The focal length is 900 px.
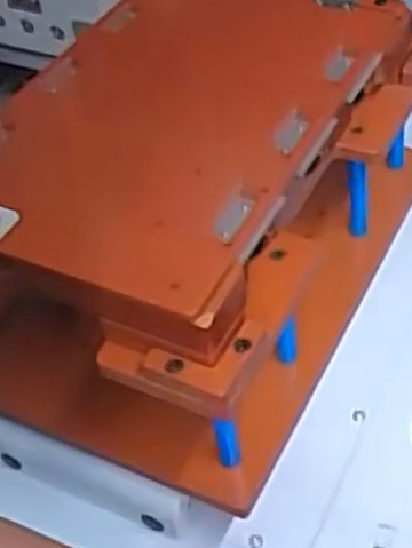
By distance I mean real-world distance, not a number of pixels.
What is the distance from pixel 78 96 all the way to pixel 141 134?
46 mm

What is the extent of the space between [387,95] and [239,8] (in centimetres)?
10.1

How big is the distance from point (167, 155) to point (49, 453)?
17.3 cm

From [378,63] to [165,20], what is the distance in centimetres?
13.4

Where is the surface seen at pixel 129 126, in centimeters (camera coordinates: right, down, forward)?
(-3.9, -7.5, 45.8)

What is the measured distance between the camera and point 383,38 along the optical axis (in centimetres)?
46.4

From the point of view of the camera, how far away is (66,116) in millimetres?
465

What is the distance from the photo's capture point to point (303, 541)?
0.475 metres

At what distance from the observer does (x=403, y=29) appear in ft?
1.615

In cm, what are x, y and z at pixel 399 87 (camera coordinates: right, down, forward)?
(10.9, -10.5, 49.5)

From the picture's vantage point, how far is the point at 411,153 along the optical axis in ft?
1.911

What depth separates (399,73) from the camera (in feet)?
1.604

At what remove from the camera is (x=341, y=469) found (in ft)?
1.654

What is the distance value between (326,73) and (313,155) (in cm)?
6.1

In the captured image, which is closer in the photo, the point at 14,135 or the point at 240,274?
the point at 240,274

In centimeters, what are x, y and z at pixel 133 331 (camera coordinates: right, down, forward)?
(-3.0, 2.3, 39.0)

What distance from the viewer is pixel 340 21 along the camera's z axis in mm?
477

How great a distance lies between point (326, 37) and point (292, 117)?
0.065 m

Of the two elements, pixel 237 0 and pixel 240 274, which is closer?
pixel 240 274

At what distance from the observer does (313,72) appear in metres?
0.459

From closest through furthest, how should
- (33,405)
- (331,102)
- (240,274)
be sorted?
(240,274) → (331,102) → (33,405)

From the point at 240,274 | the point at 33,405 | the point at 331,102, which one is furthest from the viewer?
the point at 33,405
